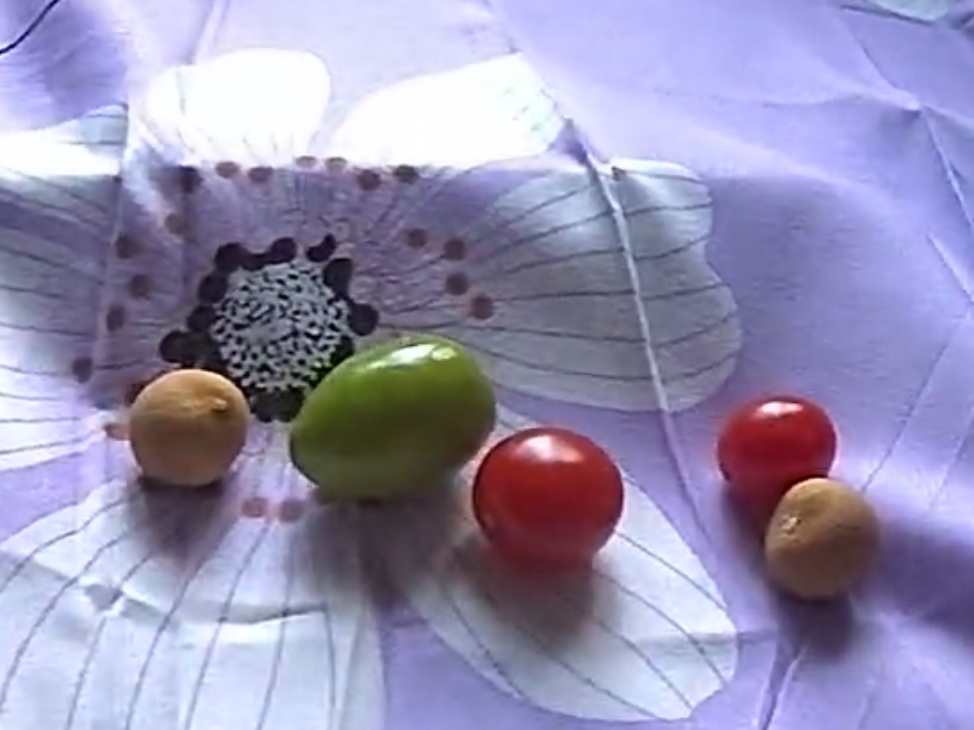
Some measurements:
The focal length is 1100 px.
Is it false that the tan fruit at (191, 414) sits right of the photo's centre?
yes
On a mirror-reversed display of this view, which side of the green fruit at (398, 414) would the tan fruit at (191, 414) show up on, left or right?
right
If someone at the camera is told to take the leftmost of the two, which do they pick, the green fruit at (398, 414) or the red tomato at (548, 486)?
the green fruit
